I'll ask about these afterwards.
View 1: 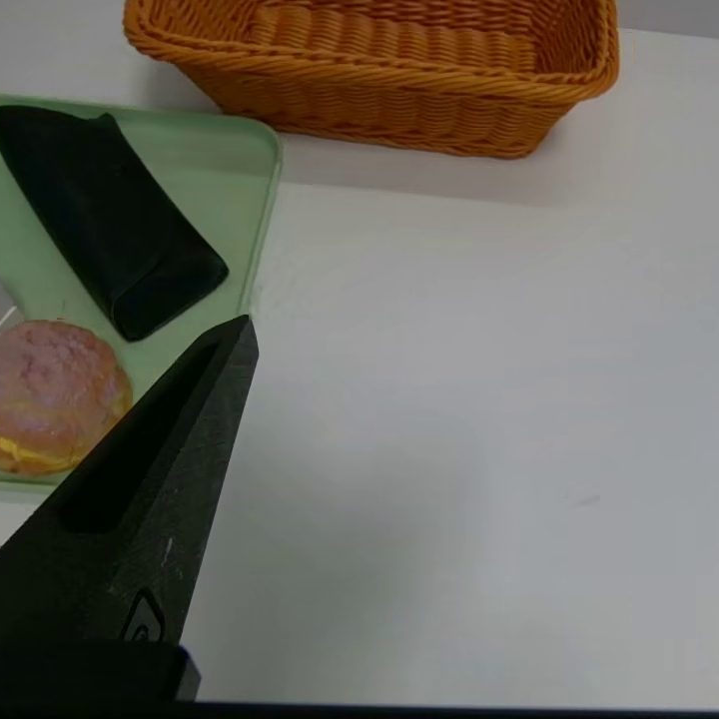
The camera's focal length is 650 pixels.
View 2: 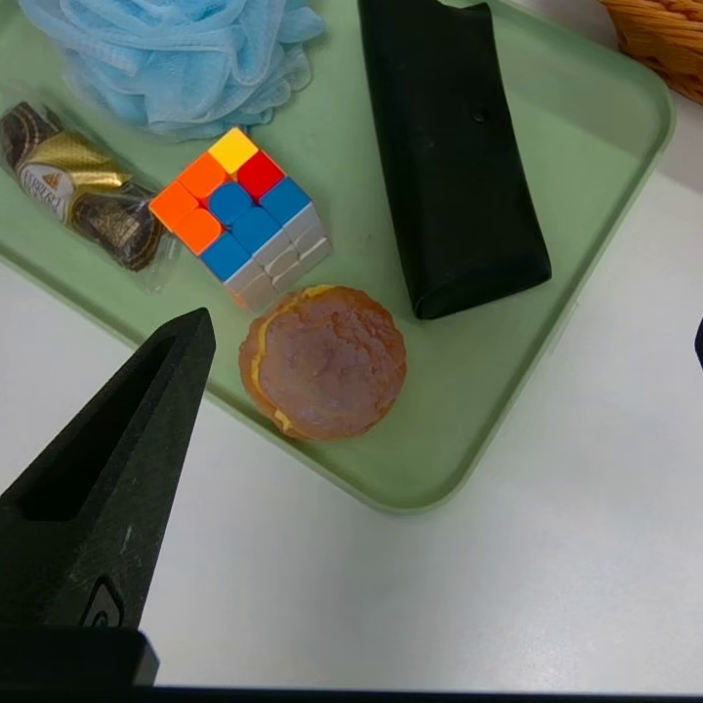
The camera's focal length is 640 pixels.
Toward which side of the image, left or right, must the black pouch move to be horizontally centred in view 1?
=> Right
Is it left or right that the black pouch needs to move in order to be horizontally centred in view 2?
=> Left
